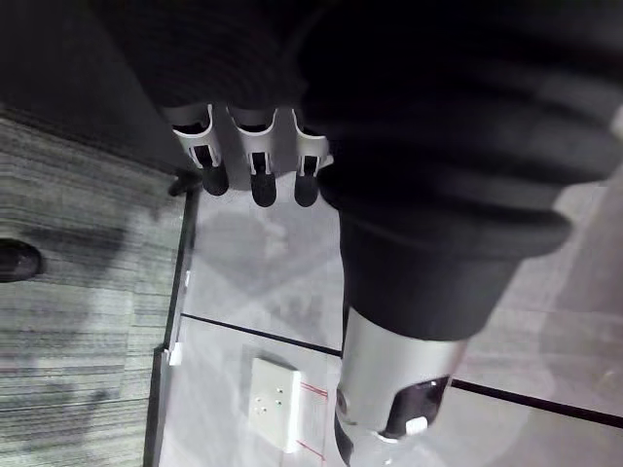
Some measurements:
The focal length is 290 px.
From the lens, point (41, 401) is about 490mm away.
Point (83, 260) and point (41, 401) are 243mm apart.
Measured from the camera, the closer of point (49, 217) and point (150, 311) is point (49, 217).
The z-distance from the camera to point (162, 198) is 646mm.
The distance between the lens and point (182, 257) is 577mm.
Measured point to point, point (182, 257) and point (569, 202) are 583mm apart.
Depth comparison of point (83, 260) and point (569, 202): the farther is point (83, 260).
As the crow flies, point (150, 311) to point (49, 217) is 245mm.
